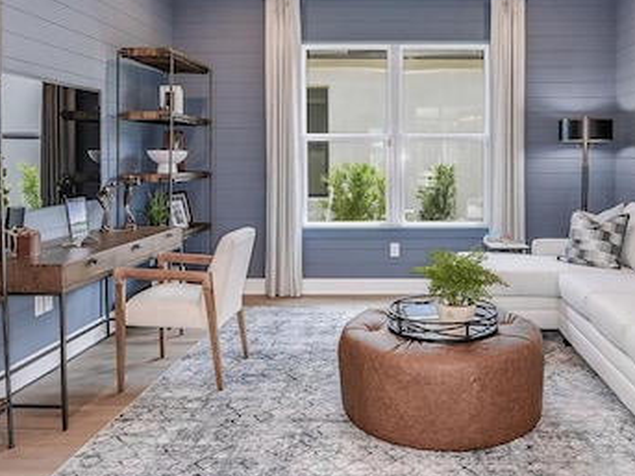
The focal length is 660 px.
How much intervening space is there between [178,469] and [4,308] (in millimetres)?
1081

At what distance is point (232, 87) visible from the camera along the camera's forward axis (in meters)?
6.12

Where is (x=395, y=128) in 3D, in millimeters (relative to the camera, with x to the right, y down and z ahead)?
(735, -1025, 6067)

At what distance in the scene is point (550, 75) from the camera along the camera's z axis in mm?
5749

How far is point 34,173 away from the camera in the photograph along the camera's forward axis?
3937 millimetres

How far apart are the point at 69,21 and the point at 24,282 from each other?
193 cm

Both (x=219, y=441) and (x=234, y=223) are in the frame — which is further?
(x=234, y=223)

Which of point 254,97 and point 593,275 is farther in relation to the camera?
point 254,97

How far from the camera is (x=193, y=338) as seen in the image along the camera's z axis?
4809 mm

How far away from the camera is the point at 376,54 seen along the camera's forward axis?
605 cm

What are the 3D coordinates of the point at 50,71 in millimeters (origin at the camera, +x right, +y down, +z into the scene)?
(-1602, -1018, 4149)

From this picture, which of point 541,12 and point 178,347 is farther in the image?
point 541,12

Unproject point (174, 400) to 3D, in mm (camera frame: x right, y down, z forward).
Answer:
(-728, 844, 3590)

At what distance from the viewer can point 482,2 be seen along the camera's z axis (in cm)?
577

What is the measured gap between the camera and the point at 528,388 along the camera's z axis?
2855 millimetres

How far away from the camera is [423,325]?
3.04 metres

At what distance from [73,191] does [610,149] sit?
176 inches

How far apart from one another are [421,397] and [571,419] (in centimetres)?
87

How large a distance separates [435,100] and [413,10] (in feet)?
2.80

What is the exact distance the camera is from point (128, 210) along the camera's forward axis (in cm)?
488

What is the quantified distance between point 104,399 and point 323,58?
372cm

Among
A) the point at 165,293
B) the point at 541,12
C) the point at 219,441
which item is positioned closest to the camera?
the point at 219,441

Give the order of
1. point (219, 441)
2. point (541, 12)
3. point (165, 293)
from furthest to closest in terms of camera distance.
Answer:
point (541, 12), point (165, 293), point (219, 441)
